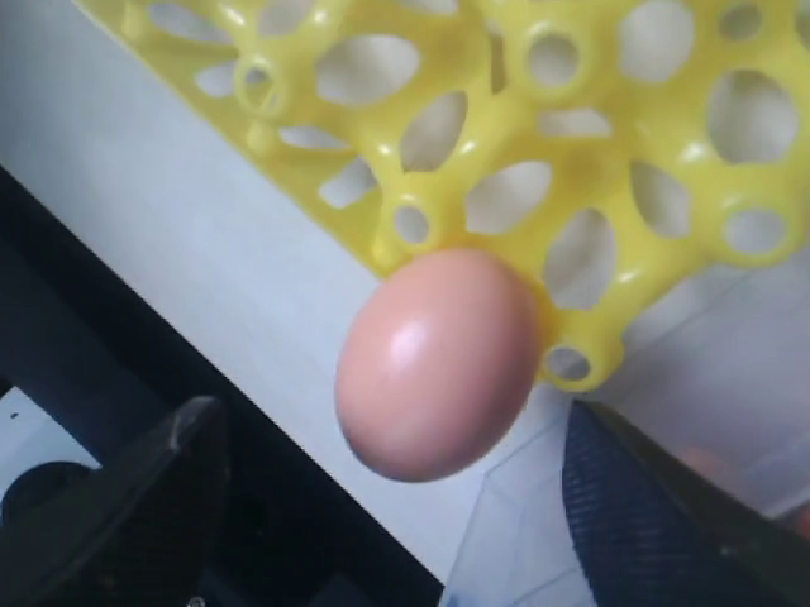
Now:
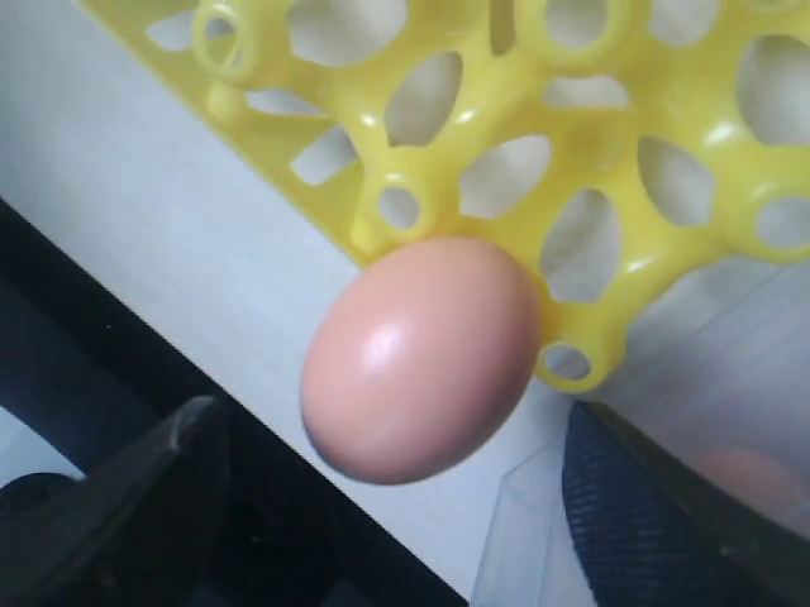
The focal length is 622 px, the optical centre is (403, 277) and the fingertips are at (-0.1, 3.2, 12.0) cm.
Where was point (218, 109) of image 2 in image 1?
[255, 144]
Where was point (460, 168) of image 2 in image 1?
[465, 190]
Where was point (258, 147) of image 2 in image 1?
[290, 176]
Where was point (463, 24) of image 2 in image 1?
[469, 68]
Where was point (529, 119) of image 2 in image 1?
[526, 147]
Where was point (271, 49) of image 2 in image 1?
[300, 93]
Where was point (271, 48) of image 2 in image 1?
[300, 92]
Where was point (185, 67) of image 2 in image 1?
[227, 110]
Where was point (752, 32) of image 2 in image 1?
[721, 68]
